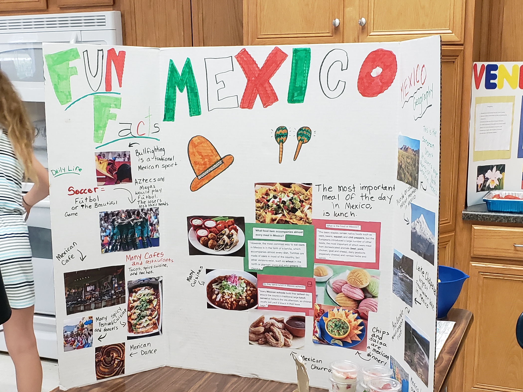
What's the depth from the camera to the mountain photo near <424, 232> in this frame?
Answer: I'd estimate 2074 mm.
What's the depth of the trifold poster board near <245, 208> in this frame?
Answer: I'd estimate 2380 mm.
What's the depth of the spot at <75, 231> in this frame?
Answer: I'd estimate 2335 mm.
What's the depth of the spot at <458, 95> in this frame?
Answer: I'd estimate 3490 mm.
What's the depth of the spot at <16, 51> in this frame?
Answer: I'd estimate 4206 mm.
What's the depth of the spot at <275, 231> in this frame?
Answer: I'd estimate 2363 mm.
